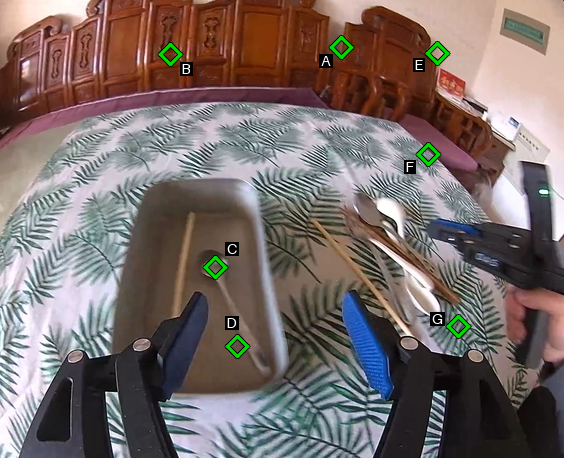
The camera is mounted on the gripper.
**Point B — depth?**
Roughly 0.897 m.

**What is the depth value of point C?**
Roughly 0.244 m.

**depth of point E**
That's 1.100 m.

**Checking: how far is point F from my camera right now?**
Somewhere near 0.588 m.

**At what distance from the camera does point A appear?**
Point A sits about 1.079 m away.

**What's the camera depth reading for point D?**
0.195 m, roughly.

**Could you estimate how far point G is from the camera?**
0.233 m from the camera.

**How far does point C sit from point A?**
About 1.411 m apart.

